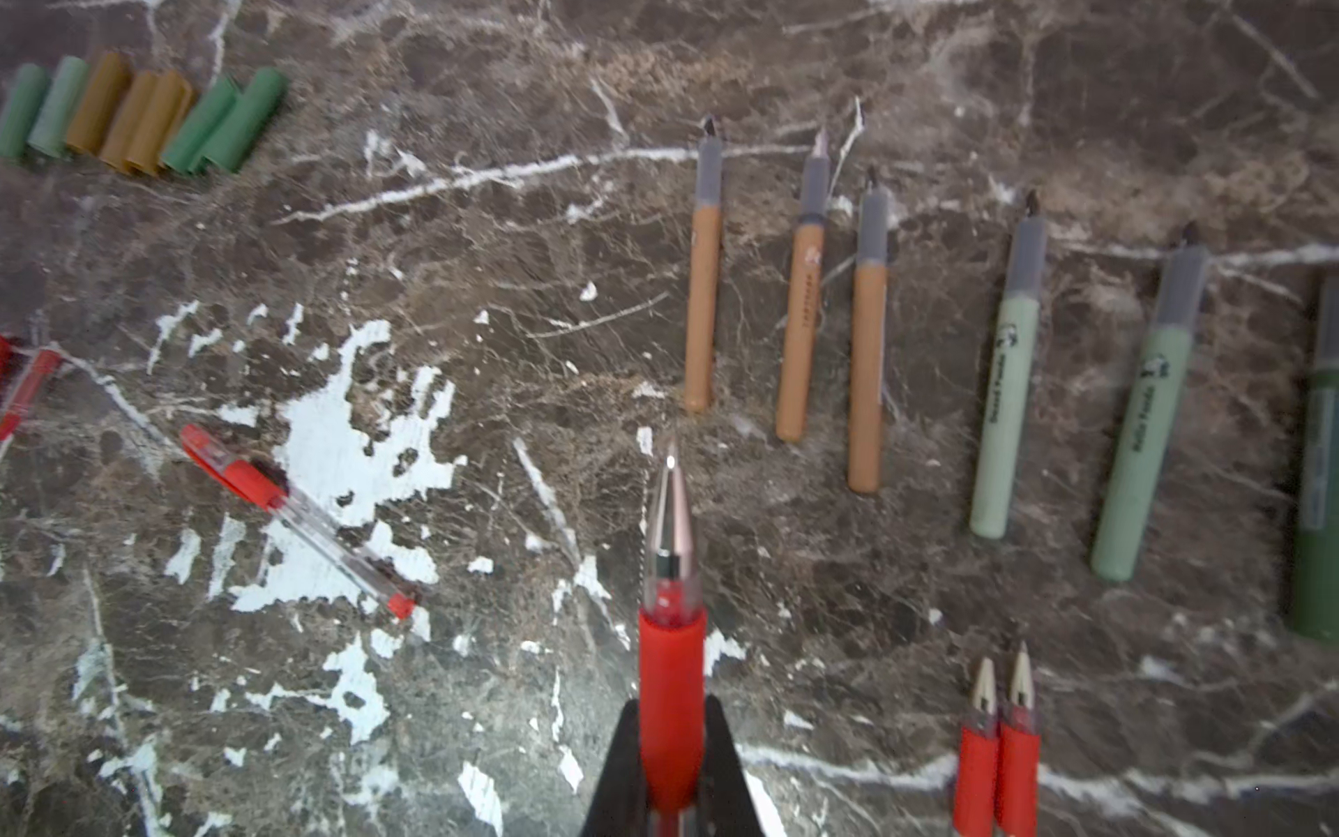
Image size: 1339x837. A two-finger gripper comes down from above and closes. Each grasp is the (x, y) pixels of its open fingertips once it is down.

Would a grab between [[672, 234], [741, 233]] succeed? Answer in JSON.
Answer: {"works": true}

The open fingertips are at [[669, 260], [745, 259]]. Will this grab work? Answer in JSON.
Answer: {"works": true}

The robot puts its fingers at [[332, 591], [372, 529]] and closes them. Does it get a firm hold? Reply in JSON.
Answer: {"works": true}

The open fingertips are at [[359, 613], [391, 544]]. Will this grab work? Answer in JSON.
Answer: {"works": true}

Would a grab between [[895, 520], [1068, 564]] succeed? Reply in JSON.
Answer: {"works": false, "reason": "off_balance"}

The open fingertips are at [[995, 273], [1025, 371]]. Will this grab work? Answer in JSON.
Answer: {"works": false, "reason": "too_narrow"}

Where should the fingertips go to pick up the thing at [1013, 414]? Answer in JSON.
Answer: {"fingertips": [[955, 347], [1058, 364]]}

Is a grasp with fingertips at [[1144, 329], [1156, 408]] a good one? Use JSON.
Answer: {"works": false, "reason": "too_narrow"}

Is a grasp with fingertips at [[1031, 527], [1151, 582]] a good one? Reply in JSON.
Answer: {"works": false, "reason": "off_balance"}

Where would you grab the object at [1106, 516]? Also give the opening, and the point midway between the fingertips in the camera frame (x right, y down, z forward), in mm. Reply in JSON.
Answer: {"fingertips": [[1089, 378], [1200, 409]], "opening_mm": 34, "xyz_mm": [169, -8, 164]}

